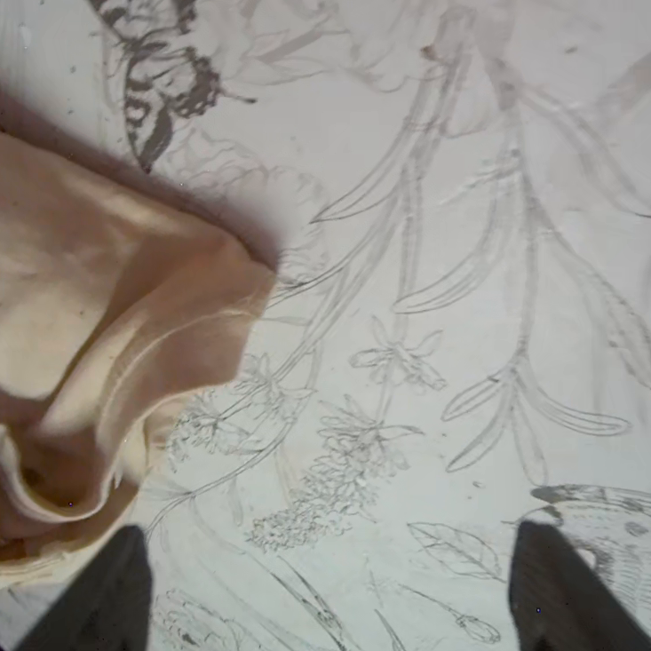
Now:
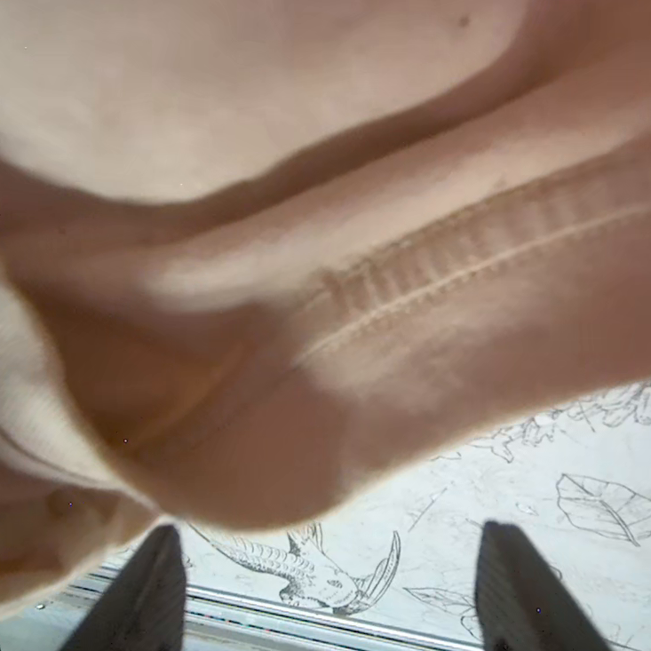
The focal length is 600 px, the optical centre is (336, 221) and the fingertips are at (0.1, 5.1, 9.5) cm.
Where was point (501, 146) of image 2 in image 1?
[107, 345]
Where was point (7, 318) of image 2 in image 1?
[9, 449]
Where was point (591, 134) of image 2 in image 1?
[128, 332]
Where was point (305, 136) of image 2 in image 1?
[66, 360]
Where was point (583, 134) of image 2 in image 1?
[126, 333]
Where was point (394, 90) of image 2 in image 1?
[76, 337]
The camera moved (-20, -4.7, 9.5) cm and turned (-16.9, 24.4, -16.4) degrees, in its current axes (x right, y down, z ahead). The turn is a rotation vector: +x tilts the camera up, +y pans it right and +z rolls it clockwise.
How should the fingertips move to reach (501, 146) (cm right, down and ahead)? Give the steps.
Same point in image 1: (107, 345)
Lens distortion: small
Without the rotation = (107, 345) rotated by (16.9, -24.4, 16.4) degrees = (-277, 38)
Parallax in x = -277 - 501 = -778 px
Pixels from centre = -277 - 336 = -613 px
Depth = (focal length × move right - pixels from centre × move ahead) / parallax = (600 × (-20) - (-613) × 9.5) / (-778) = (-12000 - (-5823.5)) / (-778) = -6176.5 / (-778) = 7.9 cm
Right of the camera = (x - centre x) × depth / focal length = (501 - 336) × 7.9 / 600 = 2.2 cm
Down from the camera = (y - centre y) × depth / focal length = (146 - 221) × 7.9 / 600 = -1.0 cm
From the fingertips = (right, down, depth) - fingertips = (2.2, -1.0, 7.9) - (0.1, 5.1, 9.5) = (2.1, -6.1, -1.6) cm
Would closing now pinch that exact spot? no
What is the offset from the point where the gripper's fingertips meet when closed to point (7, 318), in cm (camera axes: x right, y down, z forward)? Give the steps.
Same point in image 1: (9, 449)
Lens distortion: small
Without the rotation = (9, 449) rotated by (16.9, -24.4, 16.4) degrees = (-475, 135)
Parallax in x = -475 - 7 = -482 px
Pixels from centre = -475 - 336 = -811 px
Depth = (focal length × move right - pixels from centre × move ahead) / parallax = (600 × (-20) - (-811) × 9.5) / (-482) = (-12000 - (-7704.5)) / (-482) = -4295.5 / (-482) = 8.9 cm
Right of the camera = (x - centre x) × depth / focal length = (7 - 336) × 8.9 / 600 = -4.9 cm
Down from the camera = (y - centre y) × depth / focal length = (318 - 221) × 8.9 / 600 = 1.4 cm
From the fingertips = (right, down, depth) - fingertips = (-4.9, 1.4, 8.9) - (0.1, 5.1, 9.5) = (-5.0, -3.7, -0.6) cm
Would closing now pinch that exact spot? no
